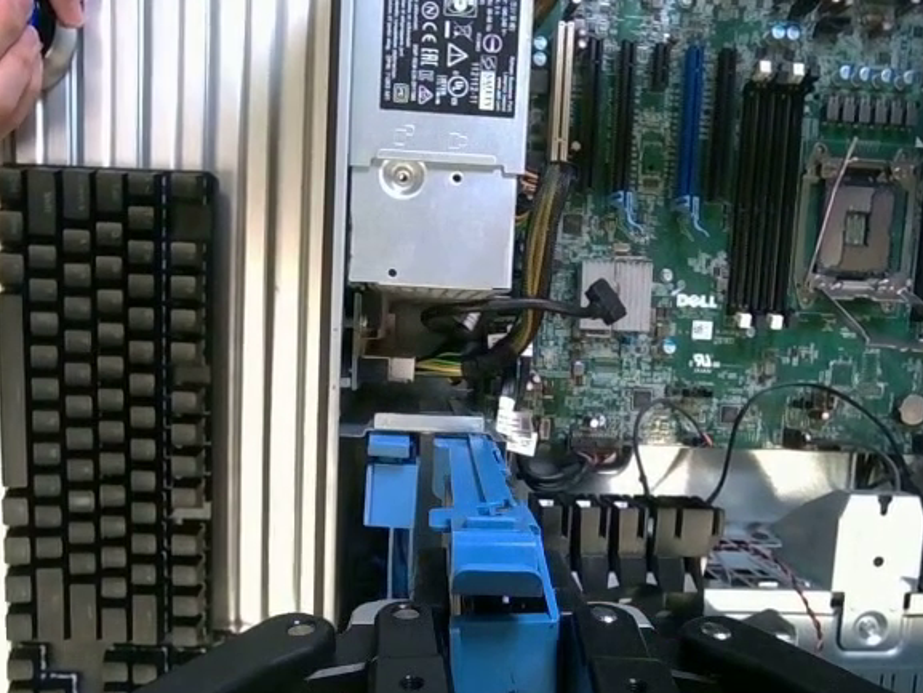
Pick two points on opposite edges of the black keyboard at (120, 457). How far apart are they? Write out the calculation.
True size ≈ 12.0 cm
Edges: (2, 457), (210, 457)
Apparent size = 210 − 2 = 208 px
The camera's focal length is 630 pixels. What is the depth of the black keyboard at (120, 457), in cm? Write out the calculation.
Distance from the camera = focal length × true size ÷ apparent size = 630 × 12.0 ÷ 208 = 36.3 cm
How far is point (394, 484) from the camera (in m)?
0.26
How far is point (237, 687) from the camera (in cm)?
8.6
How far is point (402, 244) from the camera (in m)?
0.24
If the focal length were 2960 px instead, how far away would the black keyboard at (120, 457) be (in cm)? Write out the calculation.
Distance from the camera = focal length × true size ÷ apparent size = 2960 × 12.0 ÷ 208 = 170.8 cm
